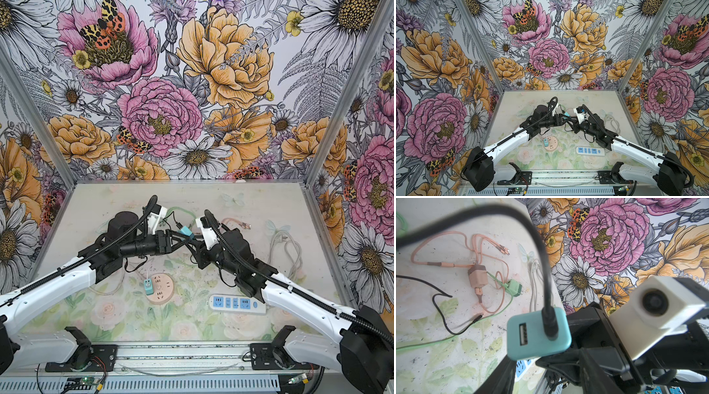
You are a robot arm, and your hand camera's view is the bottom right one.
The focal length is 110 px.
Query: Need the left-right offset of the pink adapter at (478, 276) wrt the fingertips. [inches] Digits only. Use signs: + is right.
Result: -6.4
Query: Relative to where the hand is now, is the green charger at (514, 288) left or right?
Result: left
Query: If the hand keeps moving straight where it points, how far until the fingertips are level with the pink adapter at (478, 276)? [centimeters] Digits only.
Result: 18.8
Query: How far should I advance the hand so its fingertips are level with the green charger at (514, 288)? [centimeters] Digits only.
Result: 26.6
